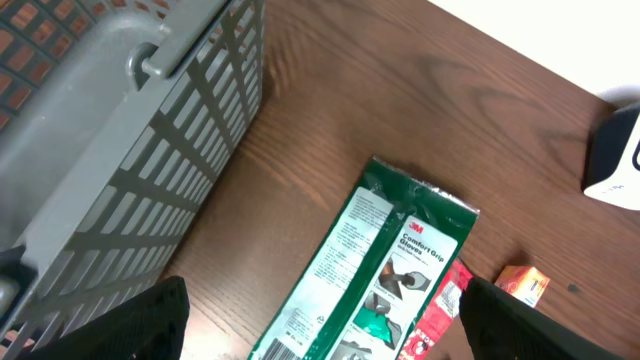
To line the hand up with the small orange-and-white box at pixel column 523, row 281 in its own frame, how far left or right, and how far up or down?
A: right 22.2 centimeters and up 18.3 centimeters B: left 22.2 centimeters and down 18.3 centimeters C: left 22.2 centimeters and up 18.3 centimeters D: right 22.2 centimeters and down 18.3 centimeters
D
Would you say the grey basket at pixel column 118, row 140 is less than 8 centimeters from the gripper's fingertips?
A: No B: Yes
A
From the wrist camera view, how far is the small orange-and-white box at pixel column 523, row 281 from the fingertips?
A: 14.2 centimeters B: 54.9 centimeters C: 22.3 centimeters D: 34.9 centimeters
D
